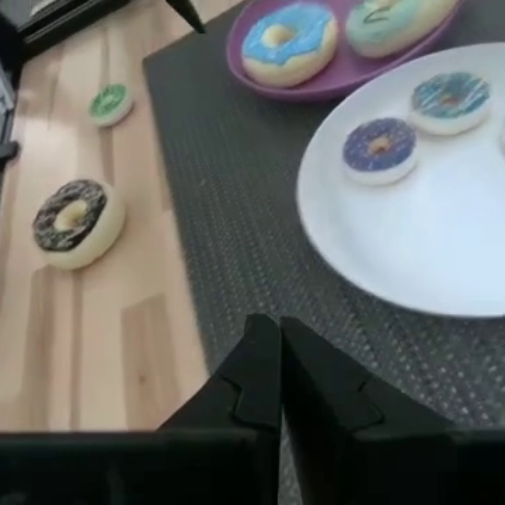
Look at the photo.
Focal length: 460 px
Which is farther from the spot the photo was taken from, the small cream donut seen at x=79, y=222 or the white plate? the small cream donut
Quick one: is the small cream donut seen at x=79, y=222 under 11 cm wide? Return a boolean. true
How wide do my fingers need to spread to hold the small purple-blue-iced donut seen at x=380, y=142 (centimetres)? about 4.6 cm
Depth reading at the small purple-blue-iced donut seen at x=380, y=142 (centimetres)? about 29.6 cm
